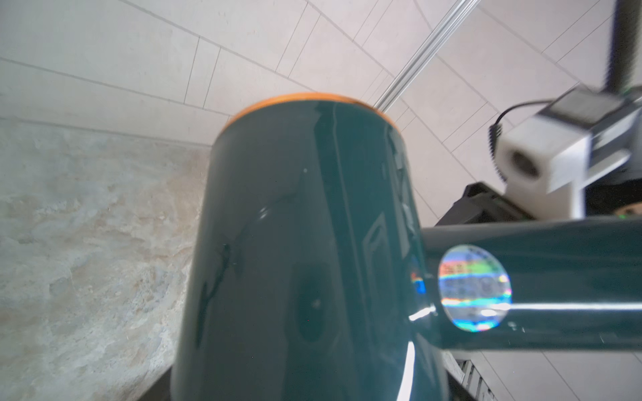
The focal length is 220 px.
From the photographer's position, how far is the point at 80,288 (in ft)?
0.837

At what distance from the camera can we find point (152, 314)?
0.919 feet

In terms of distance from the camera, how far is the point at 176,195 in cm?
38.9

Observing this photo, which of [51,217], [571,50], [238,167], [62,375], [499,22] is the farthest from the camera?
[499,22]

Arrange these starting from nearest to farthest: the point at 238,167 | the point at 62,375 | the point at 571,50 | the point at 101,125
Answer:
the point at 238,167
the point at 62,375
the point at 101,125
the point at 571,50

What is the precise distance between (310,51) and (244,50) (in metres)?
0.147

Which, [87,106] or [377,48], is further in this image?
[377,48]

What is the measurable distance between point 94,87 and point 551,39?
962mm

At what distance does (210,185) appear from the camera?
0.073 m

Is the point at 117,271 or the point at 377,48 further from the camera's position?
the point at 377,48

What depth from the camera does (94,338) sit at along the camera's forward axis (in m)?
0.240

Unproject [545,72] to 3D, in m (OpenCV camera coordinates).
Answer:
(0.563, -0.311, 0.542)

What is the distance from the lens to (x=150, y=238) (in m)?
0.327

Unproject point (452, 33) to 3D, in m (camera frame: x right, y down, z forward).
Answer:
(0.405, -0.478, 0.647)

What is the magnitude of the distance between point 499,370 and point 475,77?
0.762 m

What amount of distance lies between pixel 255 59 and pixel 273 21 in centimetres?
7.2

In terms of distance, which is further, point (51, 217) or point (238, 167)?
point (51, 217)

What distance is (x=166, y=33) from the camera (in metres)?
0.370

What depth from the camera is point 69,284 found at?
25.2cm

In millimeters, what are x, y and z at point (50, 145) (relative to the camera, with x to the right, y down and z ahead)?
(-375, -88, 320)

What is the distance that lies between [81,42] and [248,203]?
0.479 meters

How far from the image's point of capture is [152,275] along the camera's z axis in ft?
0.996

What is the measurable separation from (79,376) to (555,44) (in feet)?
3.300
